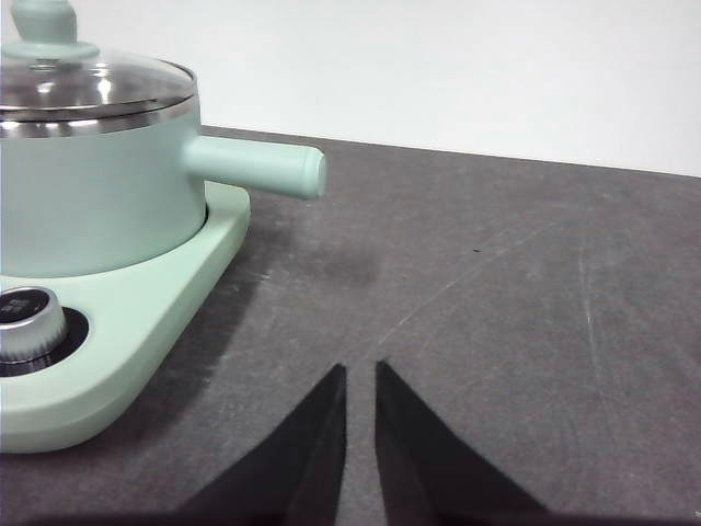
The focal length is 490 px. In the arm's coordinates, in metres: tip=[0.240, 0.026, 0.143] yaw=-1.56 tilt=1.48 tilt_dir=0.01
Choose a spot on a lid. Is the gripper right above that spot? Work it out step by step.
Lid: pixel (57, 77)
Spot straight below the gripper: below the image
Gap right in the image ~ -0.161 m
Gap up in the image ~ 0.179 m
Image right, in the arm's axes = (cos(yaw), sin(yaw)) = (cos(-1.56), sin(-1.56)) = (0.011, -1.000)
Image up, in the arm's axes = (-sin(yaw), cos(yaw)) = (1.000, 0.011)
Move = gap right * image right + gap up * image up = -0.161 * (0.011, -1.000) + 0.179 * (1.000, 0.011) = (0.177, 0.163) m
New position = tip + move = (0.240, 0.026) + (0.177, 0.163) = (0.417, 0.189) m
Distance to move = sqrt(0.177**2 + 0.163**2) = 0.241 m
Lined up (within 0.02 m)? 0.241 >= 0.02, so no
